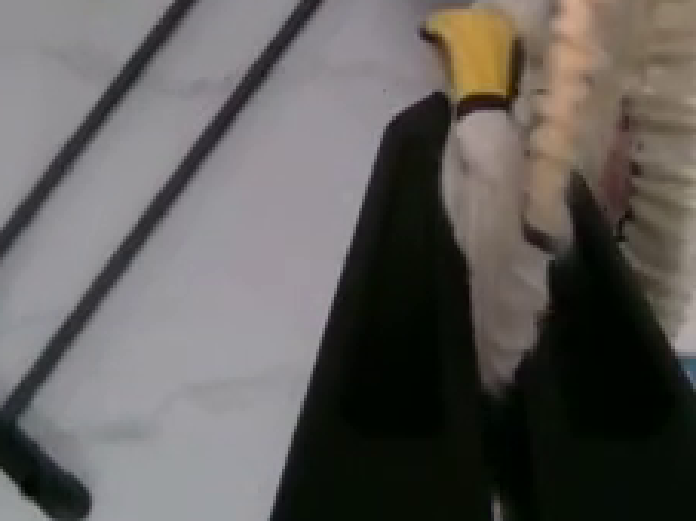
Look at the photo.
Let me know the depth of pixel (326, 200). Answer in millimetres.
1077

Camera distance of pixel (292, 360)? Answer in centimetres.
104.4

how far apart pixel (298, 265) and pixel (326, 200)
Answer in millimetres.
75

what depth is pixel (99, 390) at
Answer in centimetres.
109.2

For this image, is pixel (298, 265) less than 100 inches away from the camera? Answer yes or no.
yes

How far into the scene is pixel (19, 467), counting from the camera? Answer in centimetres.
105.3

